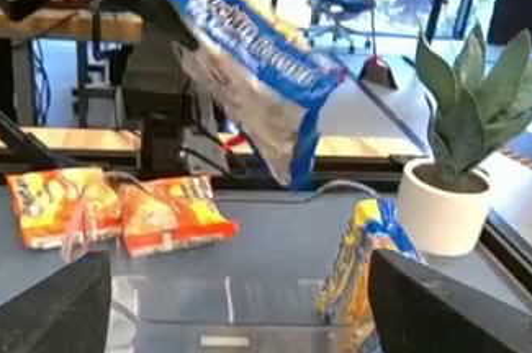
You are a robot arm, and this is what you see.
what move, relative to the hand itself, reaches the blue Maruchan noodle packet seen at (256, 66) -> Right 1.4 centimetres, up 2.2 centimetres, forward 15.7 centimetres.
